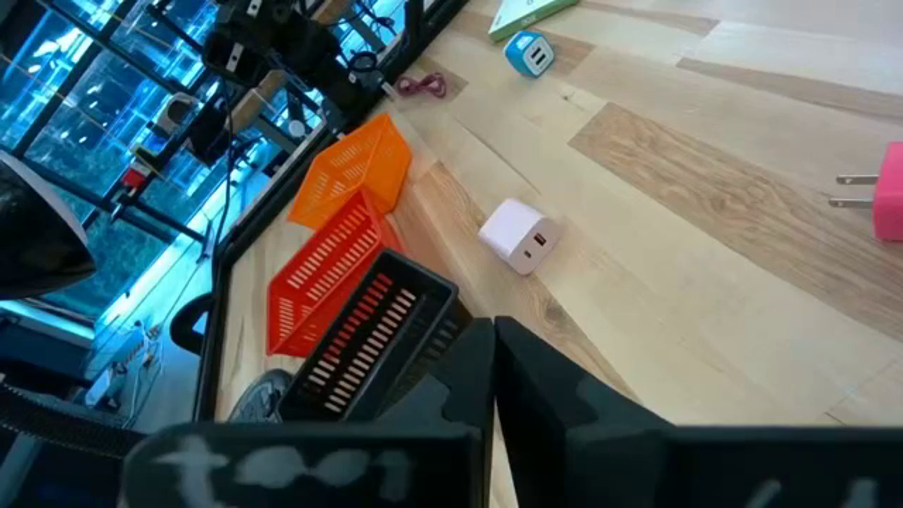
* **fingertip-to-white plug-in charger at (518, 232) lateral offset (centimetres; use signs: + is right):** 3.3
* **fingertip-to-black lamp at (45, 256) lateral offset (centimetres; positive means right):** -29.7
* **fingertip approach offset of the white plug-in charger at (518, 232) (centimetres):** 20.5
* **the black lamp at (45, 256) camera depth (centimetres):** 31.5
